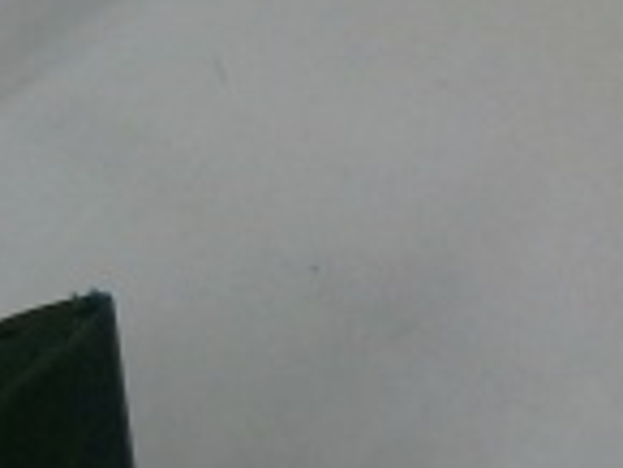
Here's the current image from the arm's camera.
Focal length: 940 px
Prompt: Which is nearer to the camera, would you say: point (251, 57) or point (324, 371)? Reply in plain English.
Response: Point (324, 371), by the look of it.

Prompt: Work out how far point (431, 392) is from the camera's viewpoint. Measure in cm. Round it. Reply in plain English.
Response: Roughly 14 cm from the viewpoint.

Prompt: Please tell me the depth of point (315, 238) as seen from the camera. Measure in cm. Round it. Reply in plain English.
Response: Point (315, 238) sits about 16 cm away.

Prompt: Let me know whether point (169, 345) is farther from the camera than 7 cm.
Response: Yes

